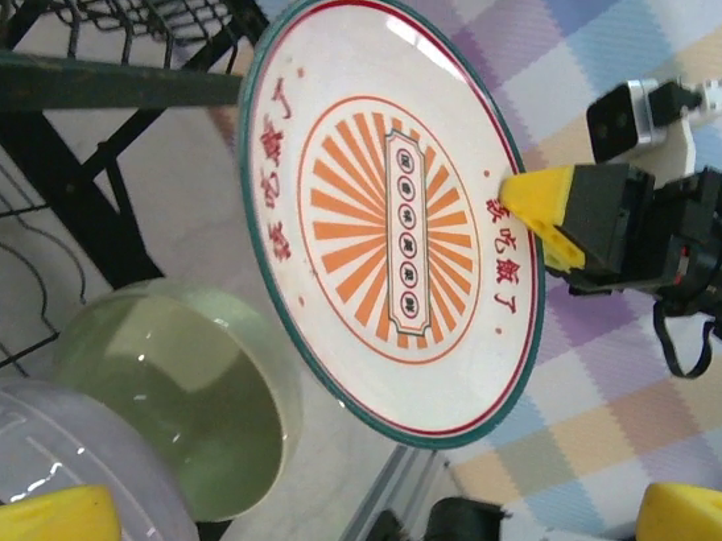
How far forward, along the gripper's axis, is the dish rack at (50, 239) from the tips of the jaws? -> 11.7 inches
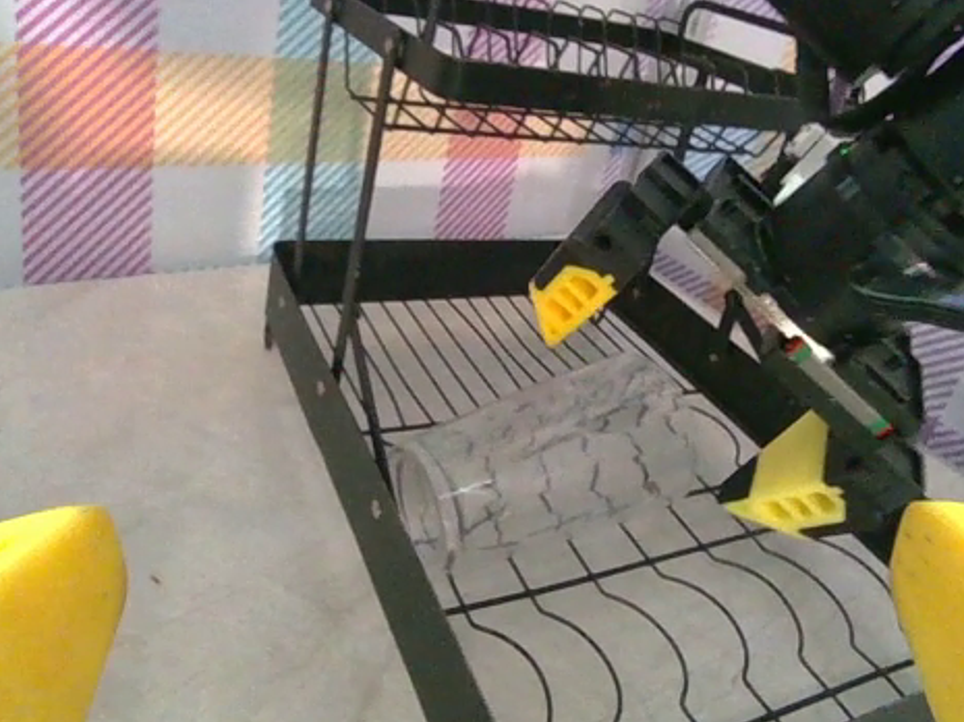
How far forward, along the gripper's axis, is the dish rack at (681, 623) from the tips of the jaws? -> 8.4 inches
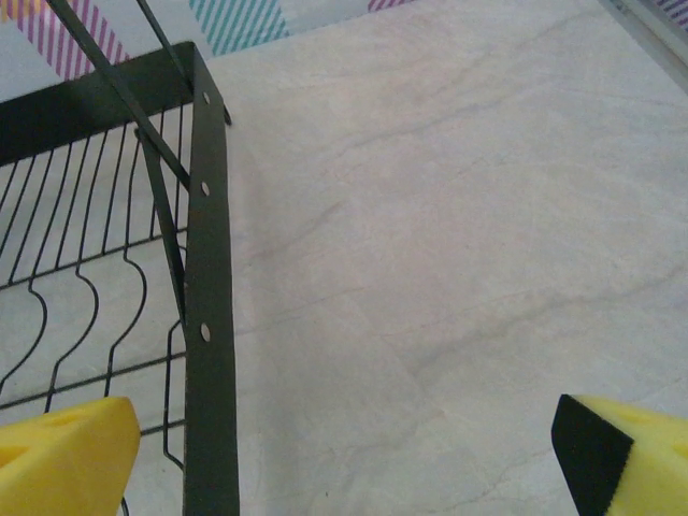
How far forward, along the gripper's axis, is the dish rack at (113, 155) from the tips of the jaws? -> 12.6 inches
